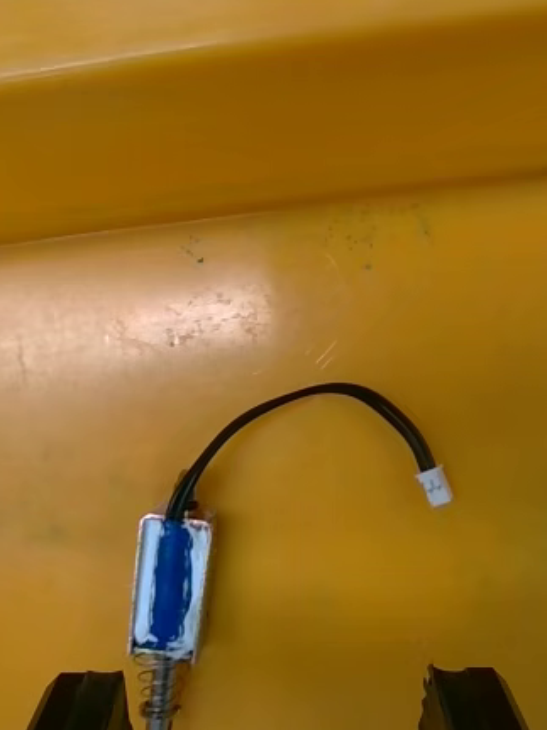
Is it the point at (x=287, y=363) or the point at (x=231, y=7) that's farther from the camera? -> the point at (x=287, y=363)
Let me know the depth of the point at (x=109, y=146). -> 114 mm
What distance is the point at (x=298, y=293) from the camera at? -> 152 mm
